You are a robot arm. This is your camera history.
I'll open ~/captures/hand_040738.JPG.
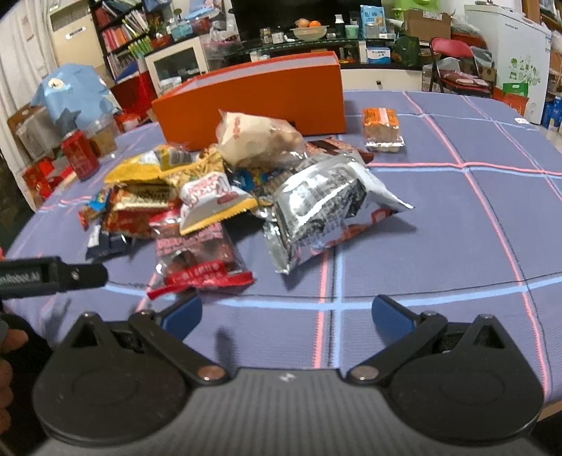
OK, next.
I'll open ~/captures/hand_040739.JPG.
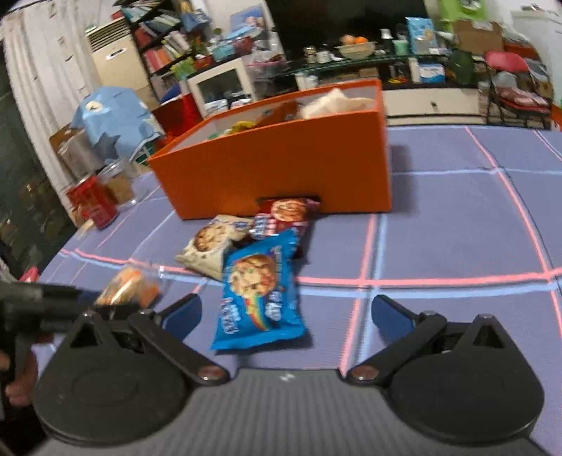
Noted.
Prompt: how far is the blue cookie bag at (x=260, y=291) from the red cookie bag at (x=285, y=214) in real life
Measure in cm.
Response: It's about 8.5 cm.

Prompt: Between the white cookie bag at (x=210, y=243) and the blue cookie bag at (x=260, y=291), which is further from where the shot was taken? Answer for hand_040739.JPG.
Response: The white cookie bag is deeper.

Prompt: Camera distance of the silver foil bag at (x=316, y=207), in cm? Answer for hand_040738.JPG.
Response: Roughly 17.8 cm.

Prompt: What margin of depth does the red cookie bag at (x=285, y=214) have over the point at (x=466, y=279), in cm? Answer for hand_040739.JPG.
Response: Estimated 8.0 cm.

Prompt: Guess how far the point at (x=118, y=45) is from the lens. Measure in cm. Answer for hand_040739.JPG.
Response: It's about 150.0 cm away.

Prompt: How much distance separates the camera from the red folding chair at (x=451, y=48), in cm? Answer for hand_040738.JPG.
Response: 96.2 cm from the camera.

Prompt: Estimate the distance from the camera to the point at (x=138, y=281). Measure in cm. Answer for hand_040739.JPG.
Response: Approximately 22.5 cm.

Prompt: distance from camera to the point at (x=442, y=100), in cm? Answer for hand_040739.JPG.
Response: That's 109.7 cm.

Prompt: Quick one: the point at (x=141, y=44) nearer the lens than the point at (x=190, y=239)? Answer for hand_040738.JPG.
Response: No.

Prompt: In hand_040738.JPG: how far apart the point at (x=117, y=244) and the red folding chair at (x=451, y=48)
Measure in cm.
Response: approx 165.6 cm

